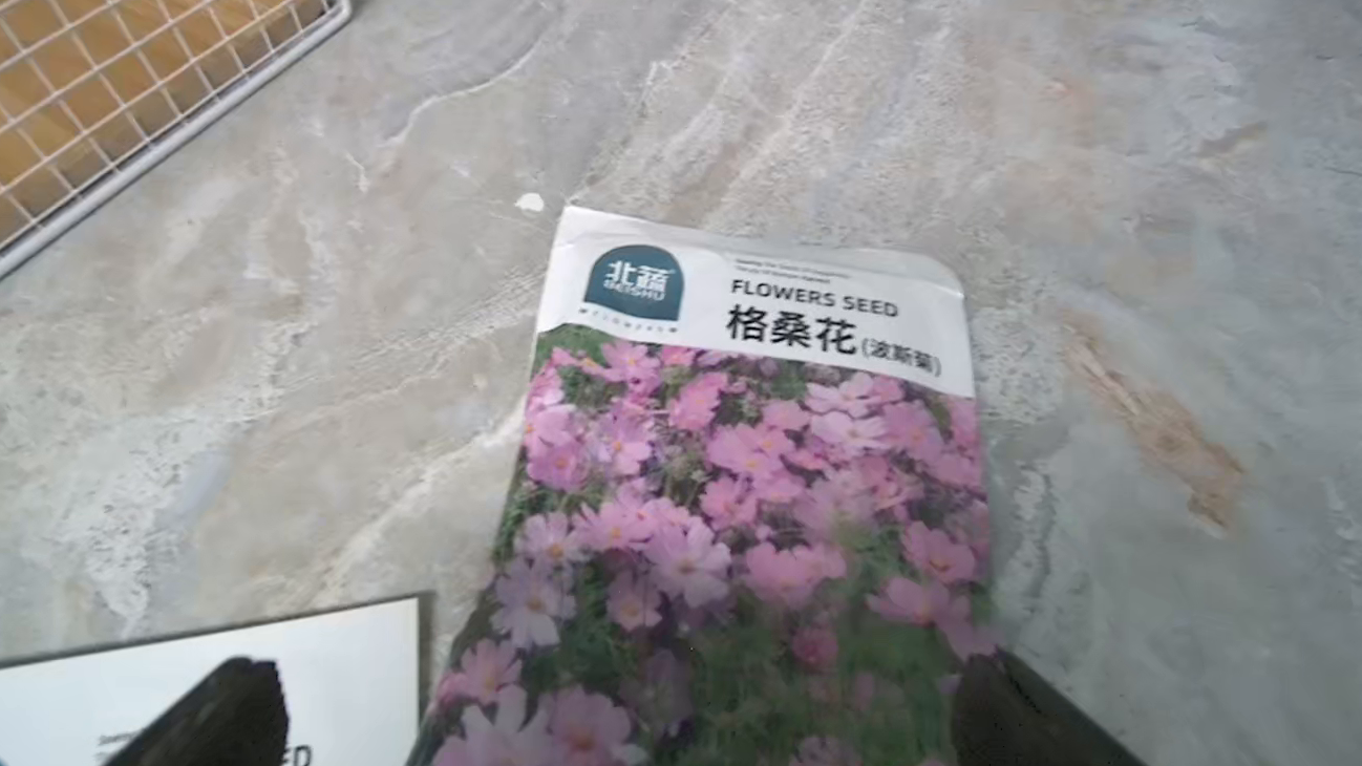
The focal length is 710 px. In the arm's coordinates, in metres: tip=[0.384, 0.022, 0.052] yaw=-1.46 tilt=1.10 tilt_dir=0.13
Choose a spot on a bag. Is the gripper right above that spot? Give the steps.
Bag: pixel (687, 756)
Spot straight below the gripper: (617, 737)
Gap right in the picture ~ 0.014 m
Gap up in the picture ~ -0.003 m
Picture right, in the arm's axes = (cos(yaw), sin(yaw)) = (cos(-1.46), sin(-1.46)) = (0.111, -0.994)
Picture up, in the arm's axes = (-sin(yaw), cos(yaw)) = (0.994, 0.111)
Move = gap right * picture right + gap up * picture up = 0.014 * (0.111, -0.994) + (-0.003) * (0.994, 0.111) = (-0.001, -0.014) m
Target = tip + move = (0.384, 0.022) + (-0.001, -0.014) = (0.383, 0.008) m
Distance to move = sqrt((-0.001)**2 + (-0.014)**2) = 0.014 m
Lined up (within 0.02 m)? 0.014 < 0.02, so yes
